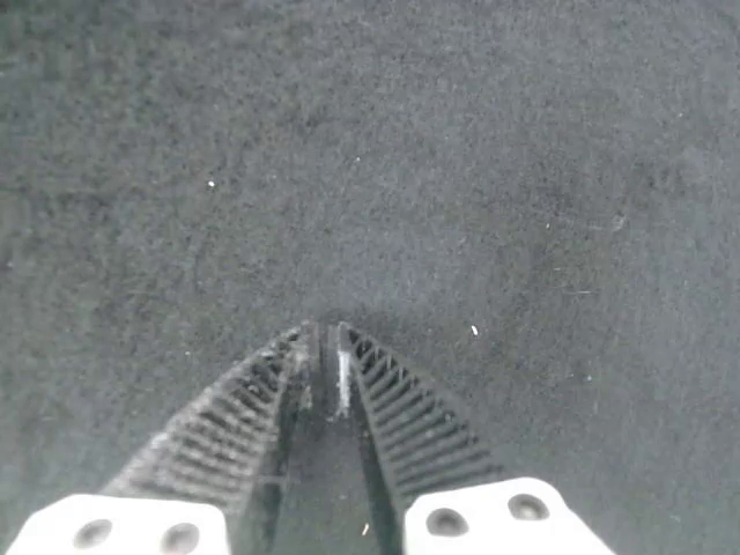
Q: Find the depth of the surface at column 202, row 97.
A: Estimated at 12.1 cm.
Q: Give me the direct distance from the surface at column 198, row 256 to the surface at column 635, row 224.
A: I get 12.3 cm.
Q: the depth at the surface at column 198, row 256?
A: Somewhere near 12.1 cm.
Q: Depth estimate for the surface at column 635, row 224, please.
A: Depth: 15.5 cm.
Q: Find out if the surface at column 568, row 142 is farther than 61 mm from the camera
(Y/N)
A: Y
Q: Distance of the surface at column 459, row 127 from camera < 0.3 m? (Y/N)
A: Y
